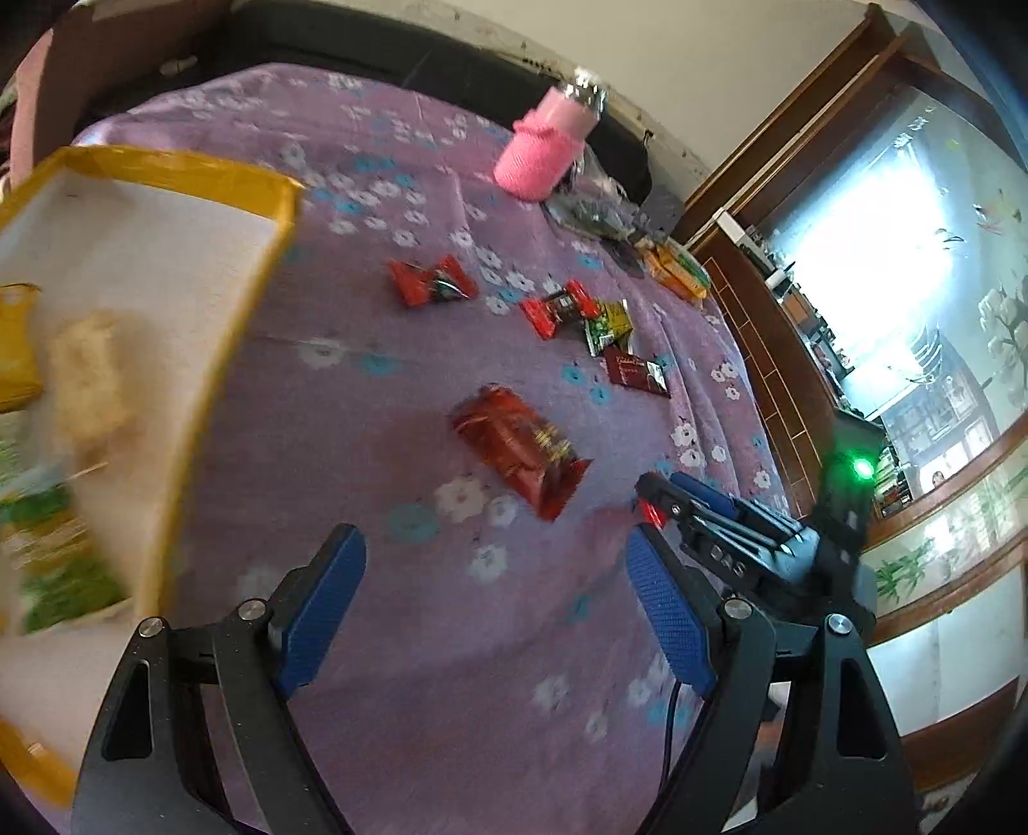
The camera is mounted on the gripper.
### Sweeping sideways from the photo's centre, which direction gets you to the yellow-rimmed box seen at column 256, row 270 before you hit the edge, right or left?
left

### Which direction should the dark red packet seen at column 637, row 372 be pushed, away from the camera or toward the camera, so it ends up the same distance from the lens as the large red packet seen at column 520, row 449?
toward the camera

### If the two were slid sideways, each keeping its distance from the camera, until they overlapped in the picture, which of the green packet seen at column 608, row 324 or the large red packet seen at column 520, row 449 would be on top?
the large red packet

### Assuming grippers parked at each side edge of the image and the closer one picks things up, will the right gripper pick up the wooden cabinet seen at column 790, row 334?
yes

